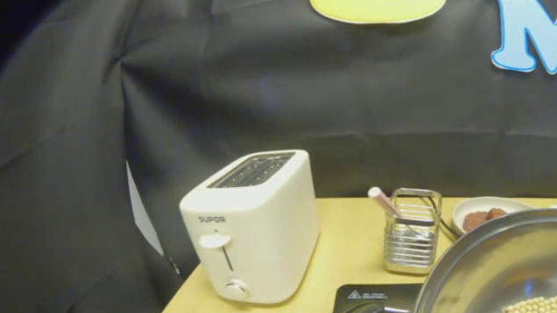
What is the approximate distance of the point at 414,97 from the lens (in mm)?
555

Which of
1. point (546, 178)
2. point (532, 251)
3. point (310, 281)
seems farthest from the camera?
point (546, 178)

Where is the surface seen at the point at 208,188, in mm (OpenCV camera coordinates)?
(-98, 45, 381)

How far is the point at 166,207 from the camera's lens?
0.808 m

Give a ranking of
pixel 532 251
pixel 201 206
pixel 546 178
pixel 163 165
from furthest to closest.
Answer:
pixel 163 165
pixel 546 178
pixel 201 206
pixel 532 251

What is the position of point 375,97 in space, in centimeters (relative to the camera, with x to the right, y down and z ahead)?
(20.1, -15.5, 58.2)

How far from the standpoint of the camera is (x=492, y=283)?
14.2 cm

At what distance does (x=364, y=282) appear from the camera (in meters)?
0.359

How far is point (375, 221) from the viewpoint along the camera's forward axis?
0.532m

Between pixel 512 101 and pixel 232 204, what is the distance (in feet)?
2.076

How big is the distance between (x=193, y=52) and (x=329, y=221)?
0.590 meters

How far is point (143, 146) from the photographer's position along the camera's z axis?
75.1cm

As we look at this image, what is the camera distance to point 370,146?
614 mm

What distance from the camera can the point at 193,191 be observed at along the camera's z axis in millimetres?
378

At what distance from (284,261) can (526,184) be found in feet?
2.050

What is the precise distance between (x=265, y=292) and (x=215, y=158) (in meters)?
0.460

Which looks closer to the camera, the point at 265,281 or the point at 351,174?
the point at 265,281

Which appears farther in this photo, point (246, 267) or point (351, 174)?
point (351, 174)

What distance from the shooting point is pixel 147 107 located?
719mm

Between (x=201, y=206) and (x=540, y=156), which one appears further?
(x=540, y=156)

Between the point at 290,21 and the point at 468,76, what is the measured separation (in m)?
0.427

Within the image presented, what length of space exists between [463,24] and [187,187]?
83.3cm

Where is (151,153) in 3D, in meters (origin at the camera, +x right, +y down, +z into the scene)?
(-0.373, -0.031, 0.755)
